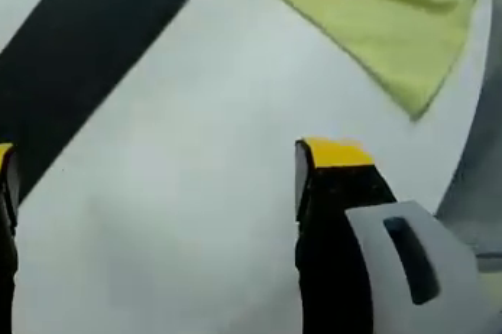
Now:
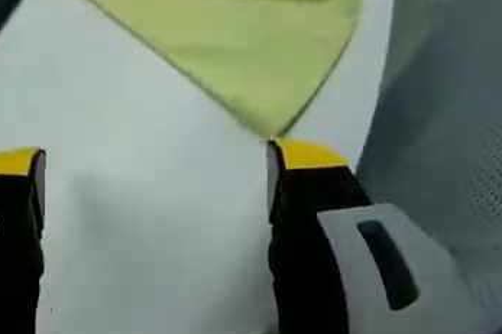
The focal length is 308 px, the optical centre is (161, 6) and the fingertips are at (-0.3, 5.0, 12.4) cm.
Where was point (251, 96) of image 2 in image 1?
[400, 84]
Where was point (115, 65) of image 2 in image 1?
[289, 51]
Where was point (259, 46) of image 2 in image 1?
[405, 45]
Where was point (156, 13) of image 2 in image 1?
[330, 7]
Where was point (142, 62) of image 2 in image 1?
[317, 51]
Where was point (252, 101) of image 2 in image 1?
[401, 88]
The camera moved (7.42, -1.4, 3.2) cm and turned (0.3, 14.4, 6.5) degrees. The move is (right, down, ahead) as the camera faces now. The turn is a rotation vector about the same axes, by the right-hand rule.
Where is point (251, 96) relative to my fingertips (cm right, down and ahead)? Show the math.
Same point in image 1: (400, 84)
Lens distortion: too large to triangulate
Depth by eye ≈ 15.8 cm
Right of the camera ≈ 4.9 cm
Down from the camera ≈ 4.9 cm
From the fingertips = (right, down, depth) − fingertips = (4.9, 4.9, 15.8) − (-0.3, 5.0, 12.4) = (5.2, -0.1, 3.4) cm
Between the fingers? no
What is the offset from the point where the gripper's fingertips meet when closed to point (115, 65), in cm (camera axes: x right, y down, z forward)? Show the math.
Same point in image 1: (289, 51)
Lens distortion: too large to triangulate
Depth by eye ≈ 18.0 cm
Right of the camera = (x − centre x) × depth / focal length = (115 − 161) × 18.0 / 308 = -2.7 cm
Down from the camera = (y − centre y) × depth / focal length = (65 − 6) × 18.0 / 308 = 3.4 cm
From the fingertips = (right, down, depth) − fingertips = (-2.7, 3.4, 18.0) − (-0.3, 5.0, 12.4) = (-2.4, -1.6, 5.6) cm
Between the fingers? no
